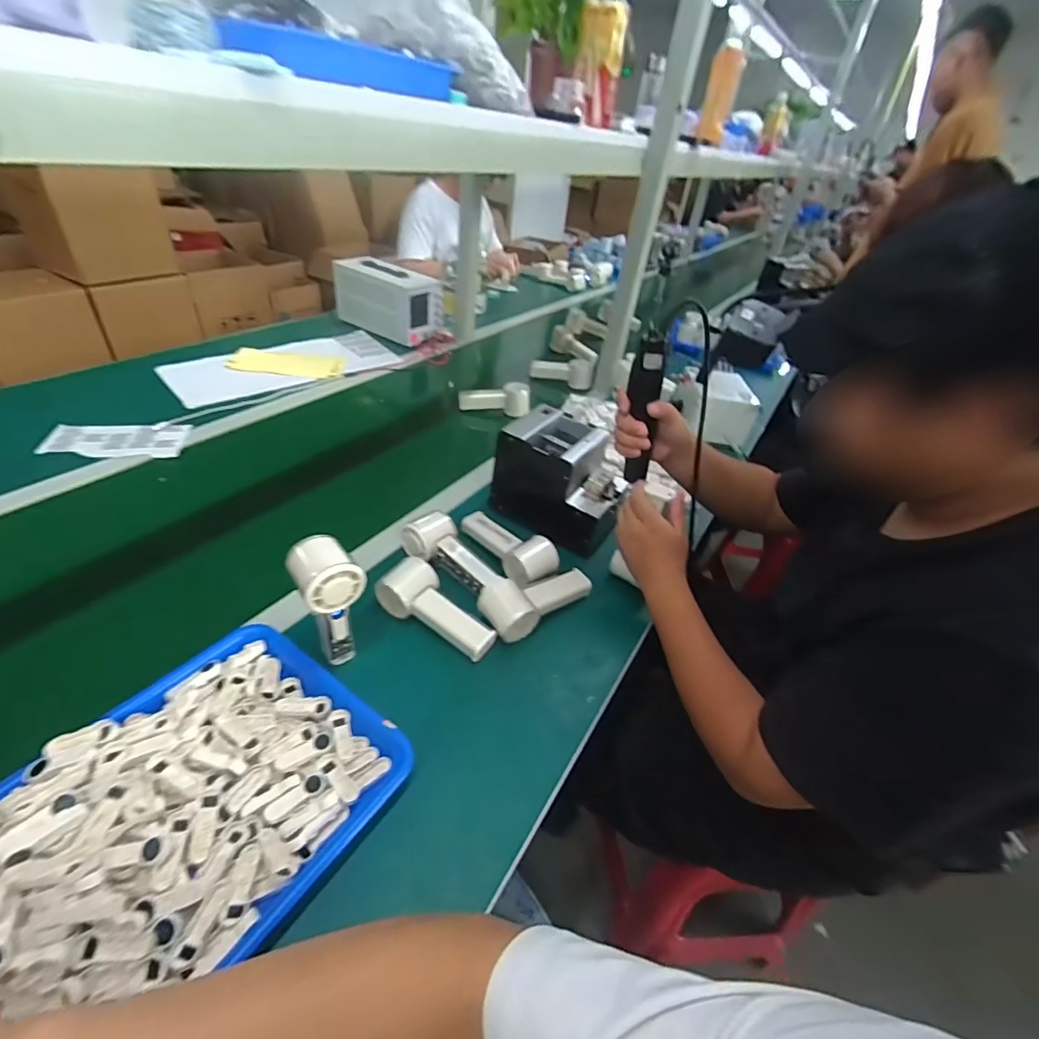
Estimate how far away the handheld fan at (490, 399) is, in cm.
106.2
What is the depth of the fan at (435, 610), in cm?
59.8
